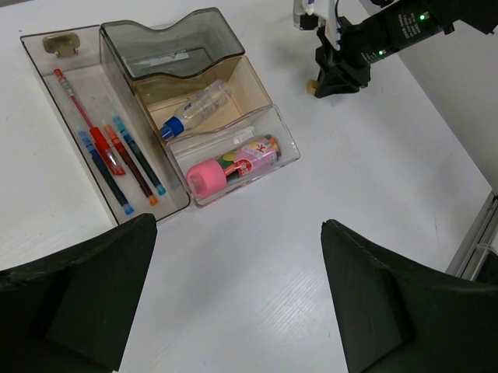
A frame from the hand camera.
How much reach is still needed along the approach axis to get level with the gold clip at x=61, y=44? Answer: Around 25.3 centimetres
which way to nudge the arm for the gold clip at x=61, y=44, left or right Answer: Left
